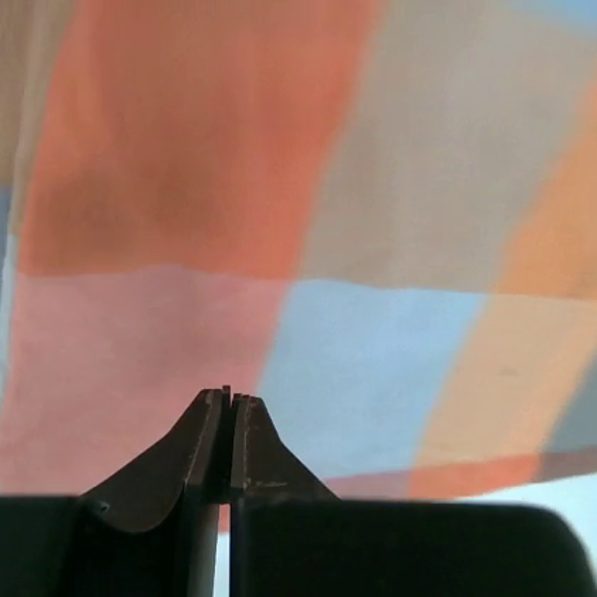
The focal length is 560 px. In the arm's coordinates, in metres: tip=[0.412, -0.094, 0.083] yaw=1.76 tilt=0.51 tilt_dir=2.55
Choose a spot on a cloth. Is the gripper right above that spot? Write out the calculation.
Cloth: pixel (406, 219)
Spot straight below the gripper: (176, 318)
Error right in the picture ≈ 0.089 m
Error up in the picture ≈ 0.026 m
Picture right, in the arm's axes = (cos(yaw), sin(yaw)) = (cos(1.76), sin(1.76)) = (-0.188, 0.982)
Picture up, in the arm's axes = (-sin(yaw), cos(yaw)) = (-0.982, -0.188)
Move = error right * picture right + error up * picture up = 0.089 * (-0.188, 0.982) + 0.026 * (-0.982, -0.188) = (-0.042, 0.083) m
Target = tip + move = (0.412, -0.094) + (-0.042, 0.083) = (0.370, -0.011) m
Length of the move = sqrt((-0.042)^2 + 0.083^2) = 0.093 m
Lined up (within 0.02 m)? 0.093 >= 0.02, so no
